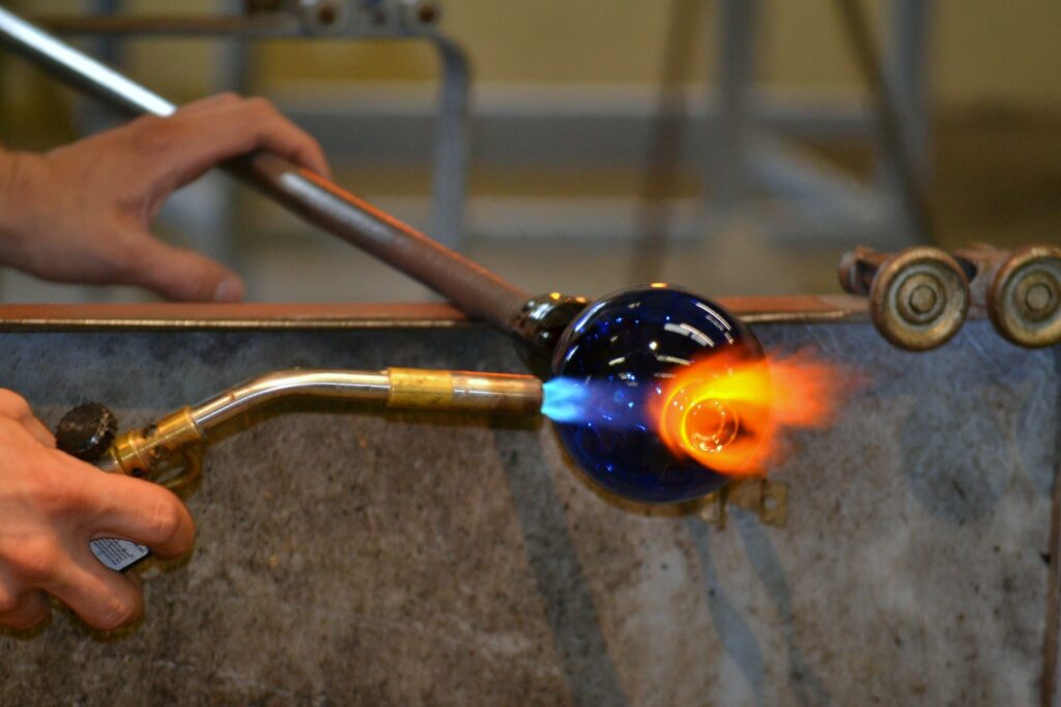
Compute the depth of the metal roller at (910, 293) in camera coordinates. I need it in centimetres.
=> 85.9 cm
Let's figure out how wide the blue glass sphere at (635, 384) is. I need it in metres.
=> 0.092 m
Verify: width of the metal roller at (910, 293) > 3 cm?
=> Yes
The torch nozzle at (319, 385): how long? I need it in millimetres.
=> 201 mm
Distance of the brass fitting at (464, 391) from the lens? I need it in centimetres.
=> 79.8 cm
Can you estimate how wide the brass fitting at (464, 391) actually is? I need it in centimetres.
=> 1.8 cm
